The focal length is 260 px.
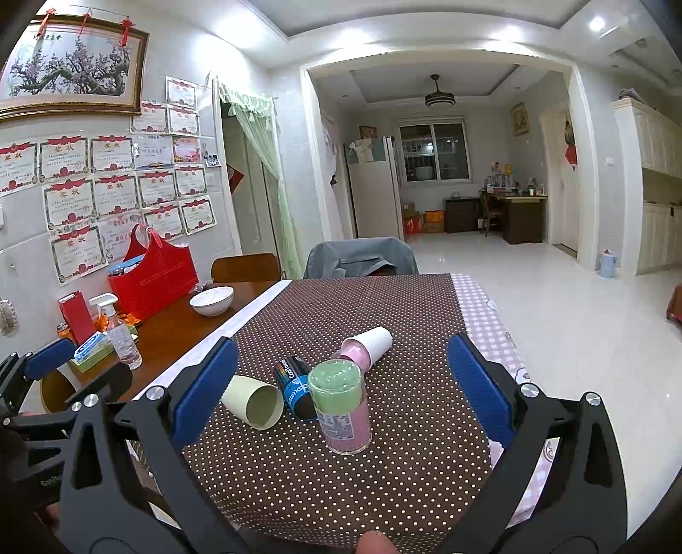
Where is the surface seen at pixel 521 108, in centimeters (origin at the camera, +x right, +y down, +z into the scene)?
(300.6, -260.8, 303.4)

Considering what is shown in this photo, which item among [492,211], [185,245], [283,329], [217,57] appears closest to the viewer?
[283,329]

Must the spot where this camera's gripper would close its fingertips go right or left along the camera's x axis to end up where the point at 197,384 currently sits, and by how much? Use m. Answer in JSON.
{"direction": "left", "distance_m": 0.050}

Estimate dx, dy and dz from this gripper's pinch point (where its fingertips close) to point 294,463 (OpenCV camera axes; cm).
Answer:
(-6.5, 23.9, 15.7)

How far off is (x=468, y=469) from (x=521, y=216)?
13.445 ft

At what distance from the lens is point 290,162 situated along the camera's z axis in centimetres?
248.0

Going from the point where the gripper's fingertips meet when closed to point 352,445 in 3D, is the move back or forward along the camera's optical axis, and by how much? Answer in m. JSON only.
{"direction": "forward", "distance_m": 0.161}

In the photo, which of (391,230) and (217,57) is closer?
(217,57)

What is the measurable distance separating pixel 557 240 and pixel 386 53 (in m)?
3.52

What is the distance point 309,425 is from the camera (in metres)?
0.36

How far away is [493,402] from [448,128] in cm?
538.6

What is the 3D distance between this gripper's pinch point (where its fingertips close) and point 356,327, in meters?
0.53

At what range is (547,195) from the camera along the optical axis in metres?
2.96

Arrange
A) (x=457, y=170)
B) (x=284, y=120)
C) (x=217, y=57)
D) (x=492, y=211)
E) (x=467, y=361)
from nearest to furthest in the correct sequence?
(x=467, y=361), (x=217, y=57), (x=284, y=120), (x=492, y=211), (x=457, y=170)

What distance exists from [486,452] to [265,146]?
8.185 ft

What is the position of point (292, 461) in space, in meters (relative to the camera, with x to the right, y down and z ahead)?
(-0.068, 0.276, 0.290)

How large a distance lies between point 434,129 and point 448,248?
2462mm

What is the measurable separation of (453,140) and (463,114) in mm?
580

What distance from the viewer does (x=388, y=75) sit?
3005 millimetres

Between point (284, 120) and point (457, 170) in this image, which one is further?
point (457, 170)

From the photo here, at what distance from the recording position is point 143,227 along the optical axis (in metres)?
1.01

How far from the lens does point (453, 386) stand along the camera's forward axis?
38.7cm

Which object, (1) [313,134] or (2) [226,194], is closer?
(2) [226,194]

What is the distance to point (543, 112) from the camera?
245.5 cm

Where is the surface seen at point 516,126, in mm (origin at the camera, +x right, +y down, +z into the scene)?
(3097, -2443, 3402)

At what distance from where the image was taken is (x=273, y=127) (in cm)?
231.0

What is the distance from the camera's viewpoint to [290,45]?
5.993 ft
